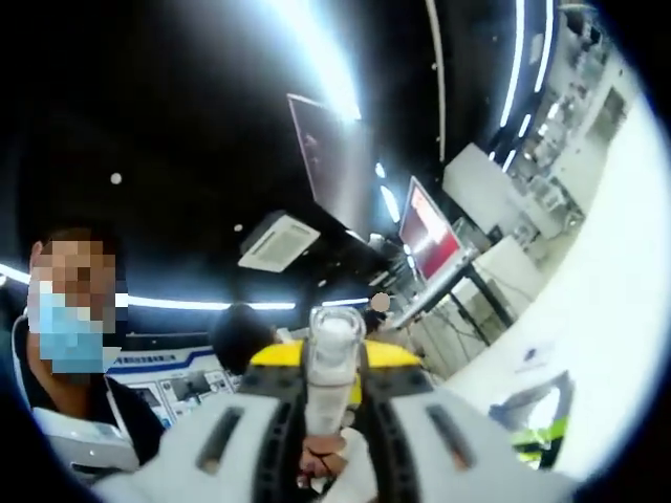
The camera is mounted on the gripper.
Prompt: I need the actual distance from the point at <500, 148> to the bottle @ <332, 362>, not the on-screen one. Answer in feet.
Response: Roughly 20.2 feet.

Prompt: What's the distance to the red-lit screen @ <430, 225> from the camera position (feet)?
Response: Somewhere near 1.9 feet.

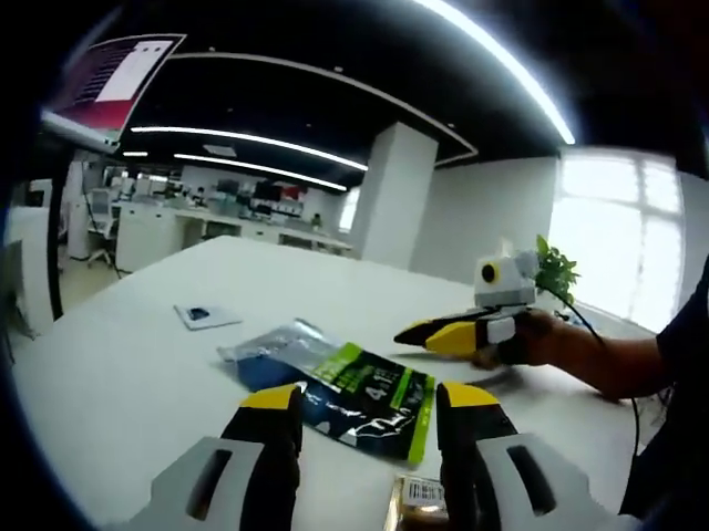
Prompt: I need the actual distance from the point at <203, 364> to the flat black-and-green foil sachet @ <360, 393>, not the on-screen one. Answer in feet.
Response: Roughly 0.4 feet.

Prompt: What's the distance to the flat black-and-green foil sachet @ <360, 393> from the camera position (feet)?
Response: Somewhere near 0.5 feet.

